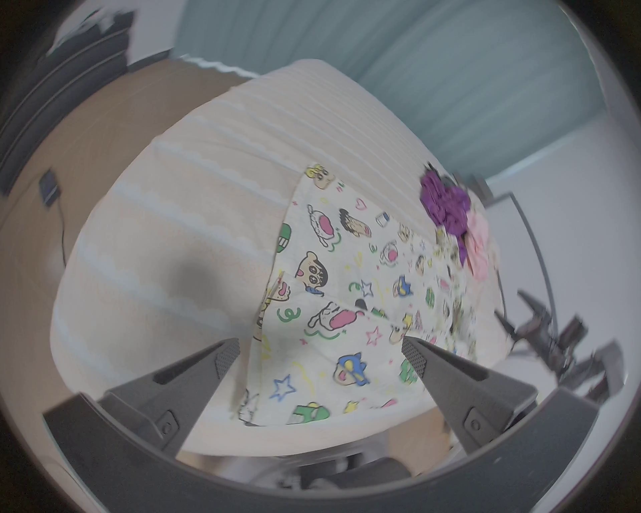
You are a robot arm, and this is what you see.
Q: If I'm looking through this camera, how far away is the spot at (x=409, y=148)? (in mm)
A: Roughly 683 millimeters.
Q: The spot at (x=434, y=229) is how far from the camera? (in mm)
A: Roughly 459 millimeters.
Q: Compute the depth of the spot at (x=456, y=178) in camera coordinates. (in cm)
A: Roughly 140.5 centimeters.
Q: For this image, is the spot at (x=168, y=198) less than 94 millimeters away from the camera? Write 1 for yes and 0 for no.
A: 0
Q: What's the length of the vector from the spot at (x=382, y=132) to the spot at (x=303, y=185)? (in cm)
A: Roughly 54.6 centimeters.
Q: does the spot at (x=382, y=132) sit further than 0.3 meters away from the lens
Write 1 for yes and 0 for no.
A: 1
